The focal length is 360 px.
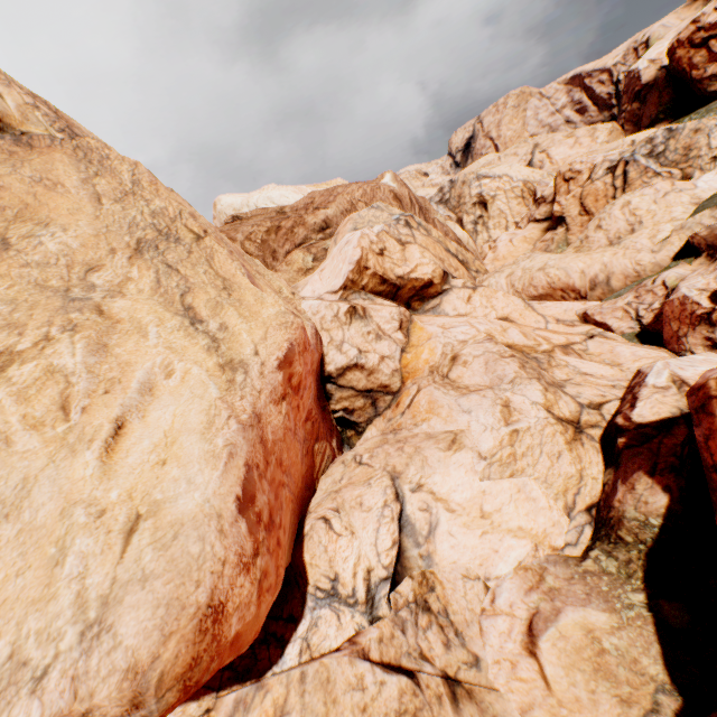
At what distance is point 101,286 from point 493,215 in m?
49.2

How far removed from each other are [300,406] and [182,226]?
620 cm

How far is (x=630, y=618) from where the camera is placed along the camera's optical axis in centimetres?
652

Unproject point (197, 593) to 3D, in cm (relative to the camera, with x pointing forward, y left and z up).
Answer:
(436, 196, -286)

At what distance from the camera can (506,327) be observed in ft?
42.2

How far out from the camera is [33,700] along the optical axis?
11.3 feet

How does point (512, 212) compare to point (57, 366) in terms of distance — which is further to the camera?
point (512, 212)

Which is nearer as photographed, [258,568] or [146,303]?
[258,568]

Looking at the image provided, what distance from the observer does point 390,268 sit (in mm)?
15211

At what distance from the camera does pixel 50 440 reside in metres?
5.16

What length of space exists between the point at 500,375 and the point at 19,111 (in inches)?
674

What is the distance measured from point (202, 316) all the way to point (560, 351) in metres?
11.0

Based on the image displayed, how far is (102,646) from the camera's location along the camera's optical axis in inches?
147

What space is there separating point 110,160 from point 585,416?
16.0 metres

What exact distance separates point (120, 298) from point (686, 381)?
43.0ft

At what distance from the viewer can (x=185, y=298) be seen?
8.33m

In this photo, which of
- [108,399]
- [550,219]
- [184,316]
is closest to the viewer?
[108,399]

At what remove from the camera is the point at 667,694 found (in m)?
5.83

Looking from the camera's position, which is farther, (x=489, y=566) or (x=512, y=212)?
(x=512, y=212)

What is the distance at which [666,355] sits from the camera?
10.3 metres

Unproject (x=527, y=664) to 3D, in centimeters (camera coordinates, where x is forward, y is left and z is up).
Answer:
(666, -313, -569)

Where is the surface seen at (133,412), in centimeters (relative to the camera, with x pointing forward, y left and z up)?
(589, 369, -89)

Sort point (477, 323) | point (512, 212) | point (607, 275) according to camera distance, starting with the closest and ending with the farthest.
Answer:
point (477, 323) → point (607, 275) → point (512, 212)
